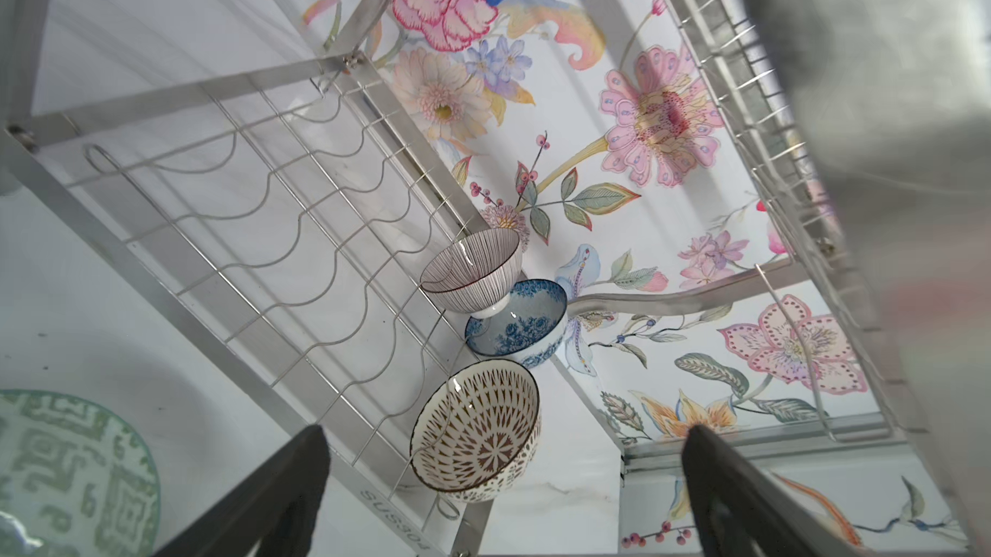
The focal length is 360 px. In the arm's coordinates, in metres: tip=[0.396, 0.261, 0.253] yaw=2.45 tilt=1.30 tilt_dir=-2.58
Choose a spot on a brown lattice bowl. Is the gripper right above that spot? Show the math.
Brown lattice bowl: at (475, 431)
Spot straight below the gripper: (194, 510)
Error right in the picture ≈ 0.182 m
Error up in the picture ≈ 0.064 m
Picture right, in the arm's axes = (cos(yaw), sin(yaw)) = (cos(2.45), sin(2.45)) = (-0.770, 0.638)
Picture up, in the arm's axes = (-sin(yaw), cos(yaw)) = (-0.638, -0.770)
Move = error right * picture right + error up * picture up = 0.182 * (-0.770, 0.638) + 0.064 * (-0.638, -0.770) = (-0.181, 0.067) m
Goal = tip + move = (0.396, 0.261) + (-0.181, 0.067) = (0.215, 0.328) m
Length of the move = sqrt((-0.181)^2 + 0.067^2) = 0.193 m
Lined up (within 0.02 m)? 0.193 >= 0.02, so no
